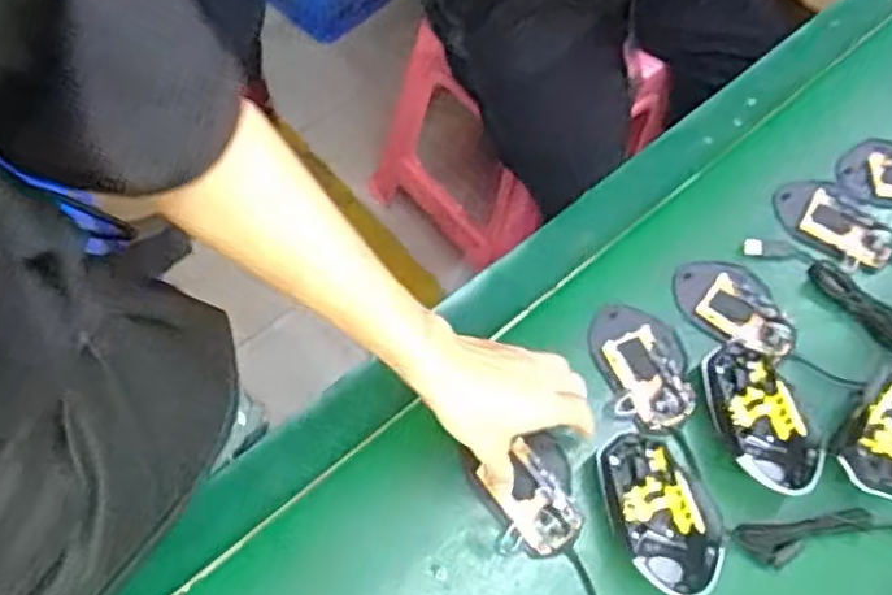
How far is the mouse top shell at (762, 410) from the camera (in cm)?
65.0
